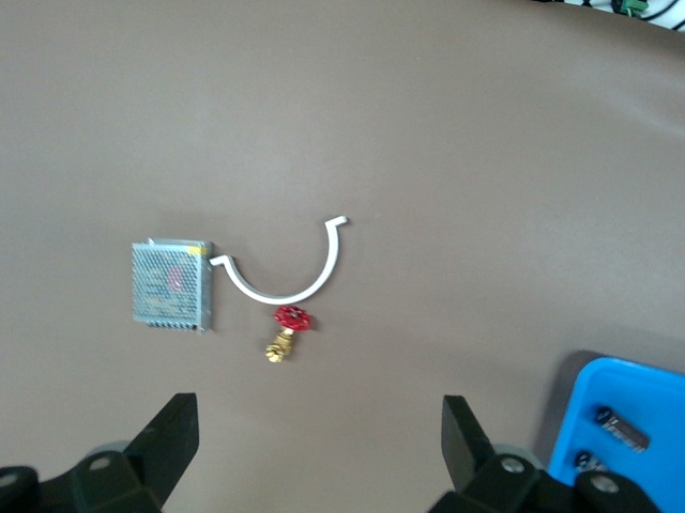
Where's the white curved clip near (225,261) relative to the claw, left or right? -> Left.
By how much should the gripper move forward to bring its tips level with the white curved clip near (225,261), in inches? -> Approx. 16.5 inches.
